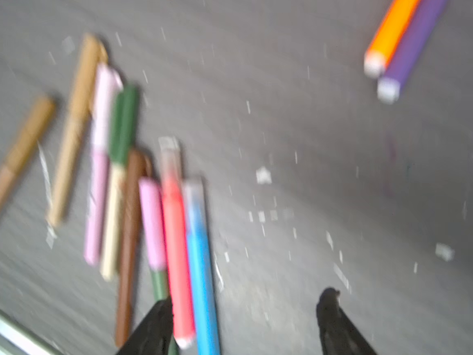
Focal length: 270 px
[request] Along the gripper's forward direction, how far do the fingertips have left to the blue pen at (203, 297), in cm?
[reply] around 7 cm
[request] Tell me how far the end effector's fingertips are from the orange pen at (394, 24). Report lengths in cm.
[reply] around 19 cm
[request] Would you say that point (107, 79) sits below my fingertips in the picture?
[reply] no
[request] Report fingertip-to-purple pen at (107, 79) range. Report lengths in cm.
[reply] around 18 cm
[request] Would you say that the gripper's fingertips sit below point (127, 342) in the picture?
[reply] no
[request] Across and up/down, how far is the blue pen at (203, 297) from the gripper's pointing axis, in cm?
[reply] left by 3 cm, down by 9 cm
